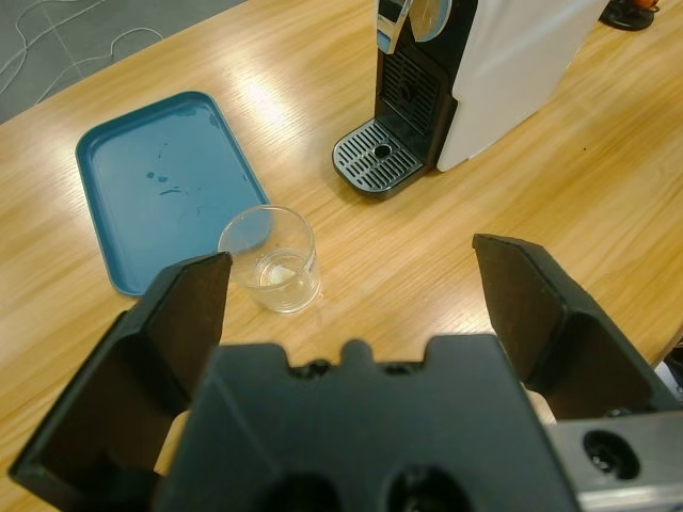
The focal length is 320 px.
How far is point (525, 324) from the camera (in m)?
0.09
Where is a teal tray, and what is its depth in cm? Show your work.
Position in the image: (161, 192)
Opposite edges: (93, 224), (238, 146)
Span in the image = sqrt((238 - 93)**2 + (224 - 146)**2) = 165 px
Actual span ~ 17.5 cm
Distance = focal length * actual span / span in the image = 320 * 17.5 / 165 = 33.9 cm
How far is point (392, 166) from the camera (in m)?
0.34
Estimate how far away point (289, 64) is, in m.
0.42
